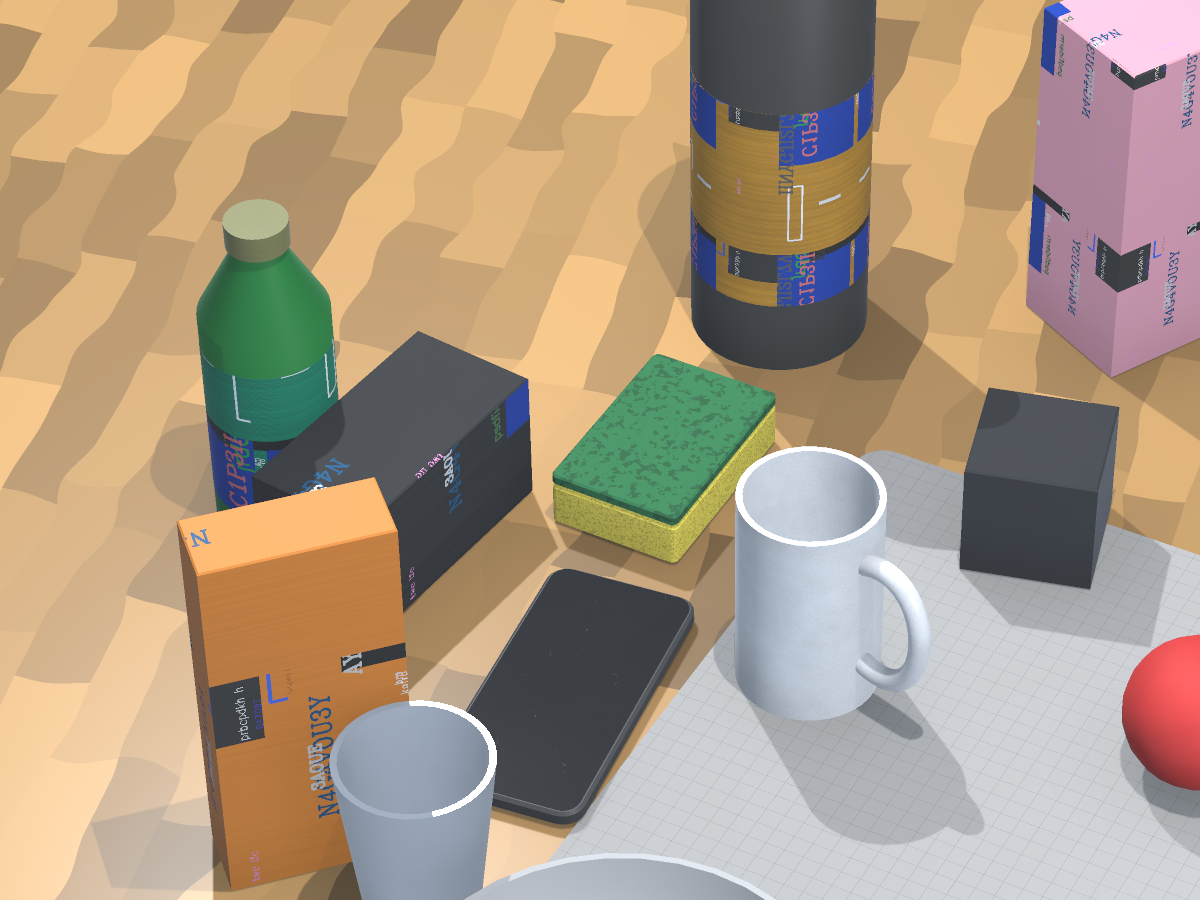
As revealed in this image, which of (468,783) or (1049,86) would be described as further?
(1049,86)

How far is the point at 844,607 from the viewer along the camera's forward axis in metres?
1.816

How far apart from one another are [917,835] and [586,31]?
62.9 centimetres

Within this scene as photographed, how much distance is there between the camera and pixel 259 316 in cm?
187.5

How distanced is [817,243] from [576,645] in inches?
9.77

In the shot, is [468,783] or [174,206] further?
[174,206]

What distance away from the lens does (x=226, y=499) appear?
195.1 centimetres

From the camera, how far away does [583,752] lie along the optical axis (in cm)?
183.2

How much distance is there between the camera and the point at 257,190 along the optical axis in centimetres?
216.4

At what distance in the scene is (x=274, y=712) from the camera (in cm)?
172.6

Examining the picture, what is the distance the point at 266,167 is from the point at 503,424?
0.312 metres

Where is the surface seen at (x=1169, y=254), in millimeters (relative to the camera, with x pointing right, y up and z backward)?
(275, 95, -2006)

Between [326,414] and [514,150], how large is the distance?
12.43 inches

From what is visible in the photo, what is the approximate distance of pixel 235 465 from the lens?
1929mm

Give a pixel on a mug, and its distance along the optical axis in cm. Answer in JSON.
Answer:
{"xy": [817, 586], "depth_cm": 180.3}

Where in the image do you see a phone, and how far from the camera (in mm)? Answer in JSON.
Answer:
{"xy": [574, 688], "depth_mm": 1863}

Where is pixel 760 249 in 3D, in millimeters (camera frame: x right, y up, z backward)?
(77, 97, -1998)

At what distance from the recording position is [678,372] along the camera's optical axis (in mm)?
1998

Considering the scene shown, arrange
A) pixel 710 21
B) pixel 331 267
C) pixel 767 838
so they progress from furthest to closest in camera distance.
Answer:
pixel 331 267
pixel 710 21
pixel 767 838
